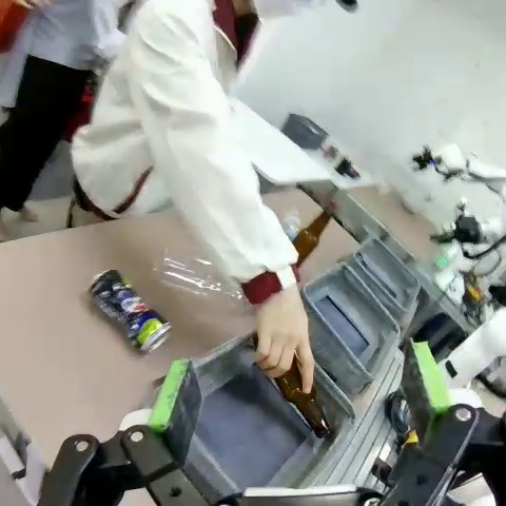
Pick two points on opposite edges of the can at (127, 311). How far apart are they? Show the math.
Real span ≈ 5.2 cm
Edge pixels: (116, 323), (140, 298)
Apparent span = √((140 − 116)² + (323 − 298)²) = 35 px
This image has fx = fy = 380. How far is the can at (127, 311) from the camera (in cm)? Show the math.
Distance from the camera = focal length × real span / apparent span = 380 × 5.2 / 35 = 56.5 cm
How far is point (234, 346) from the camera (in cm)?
54.6
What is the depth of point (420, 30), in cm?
220.2
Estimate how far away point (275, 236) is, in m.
0.541
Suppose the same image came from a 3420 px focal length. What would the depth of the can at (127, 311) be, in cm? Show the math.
Distance from the camera = focal length × real span / apparent span = 3420 × 5.2 / 35 = 508.1 cm
